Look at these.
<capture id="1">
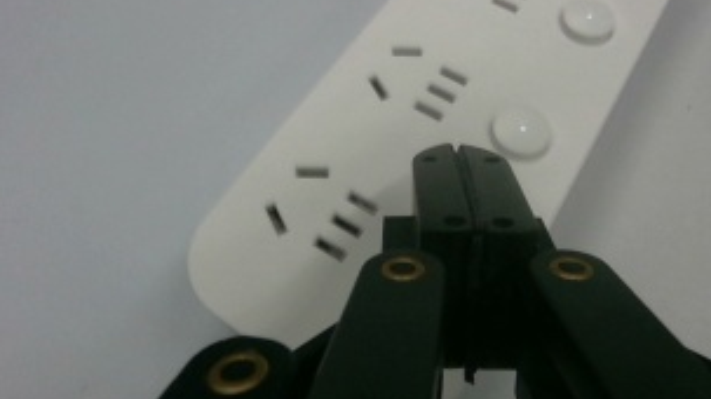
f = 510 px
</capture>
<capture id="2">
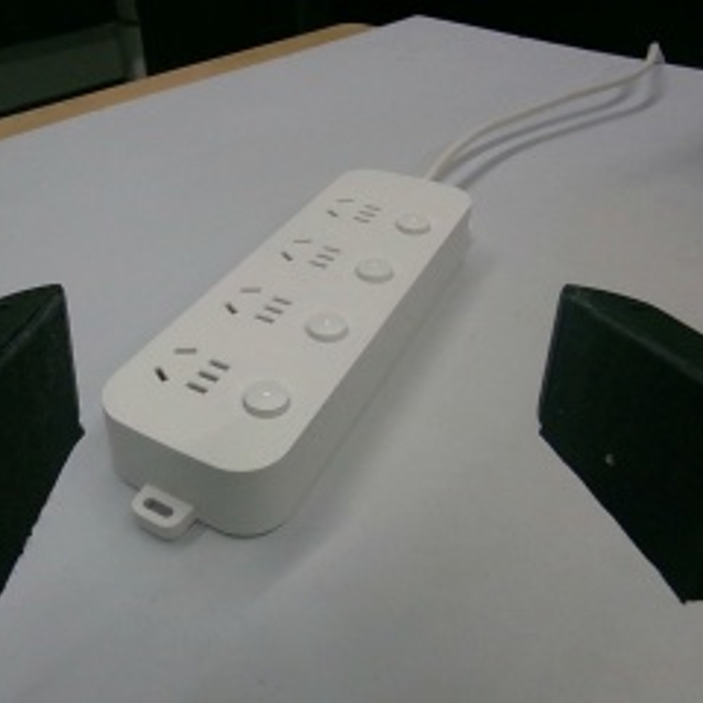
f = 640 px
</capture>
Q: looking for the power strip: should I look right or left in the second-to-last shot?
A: Right
